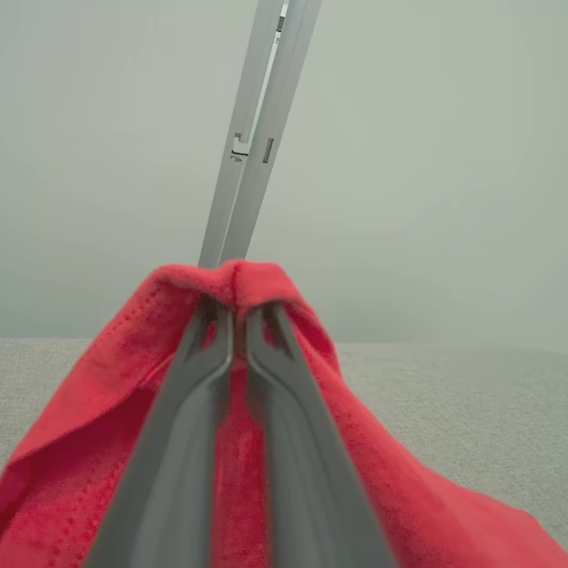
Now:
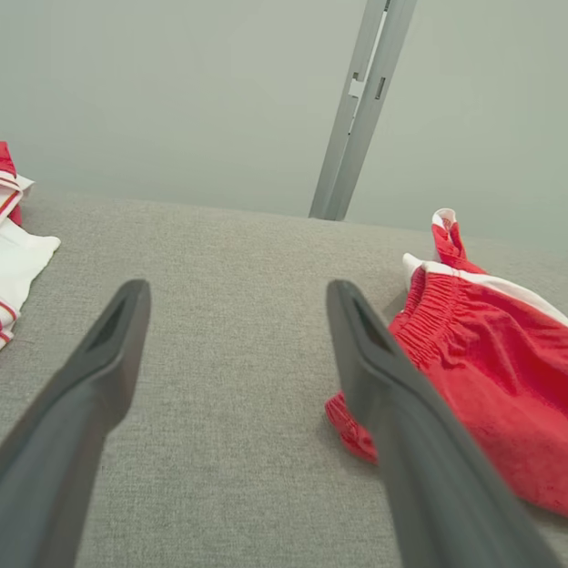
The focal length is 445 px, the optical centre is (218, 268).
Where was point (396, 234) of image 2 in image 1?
hidden
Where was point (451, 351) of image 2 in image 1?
out of view
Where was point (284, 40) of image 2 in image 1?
[144, 93]
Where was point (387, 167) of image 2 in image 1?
[280, 238]
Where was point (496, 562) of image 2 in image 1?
on the gripper
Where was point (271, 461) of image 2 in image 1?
out of view
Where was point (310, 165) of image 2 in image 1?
[189, 239]
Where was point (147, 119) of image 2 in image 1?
out of view
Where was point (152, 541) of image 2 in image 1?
out of view
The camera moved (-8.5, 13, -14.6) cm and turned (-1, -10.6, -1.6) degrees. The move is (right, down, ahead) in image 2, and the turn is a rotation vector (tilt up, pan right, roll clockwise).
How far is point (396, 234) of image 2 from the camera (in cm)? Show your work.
Match in image 1: hidden, so can't triangulate
Depth ≈ 50.8 cm
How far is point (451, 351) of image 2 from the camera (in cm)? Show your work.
Match in image 1: out of view, so can't triangulate
Depth ≈ 22.7 cm
